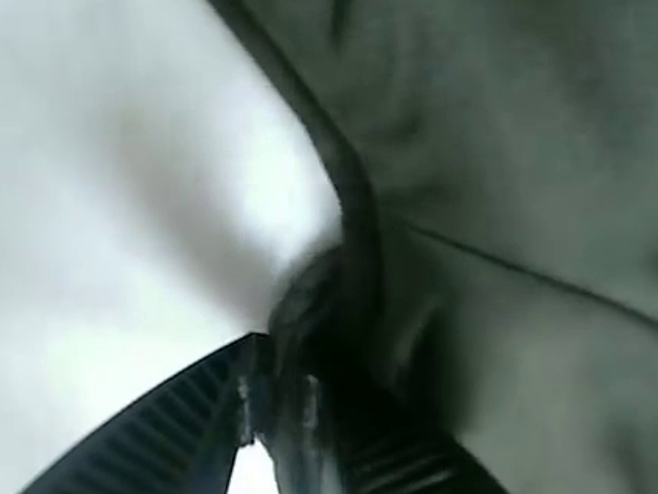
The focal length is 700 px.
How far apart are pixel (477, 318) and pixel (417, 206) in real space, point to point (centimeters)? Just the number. 2.3
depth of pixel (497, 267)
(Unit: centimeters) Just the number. 12.0
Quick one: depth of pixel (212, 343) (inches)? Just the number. 5.0
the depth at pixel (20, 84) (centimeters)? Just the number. 10.4
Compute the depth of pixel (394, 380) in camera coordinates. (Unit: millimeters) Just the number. 127
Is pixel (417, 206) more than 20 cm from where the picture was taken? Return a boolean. False
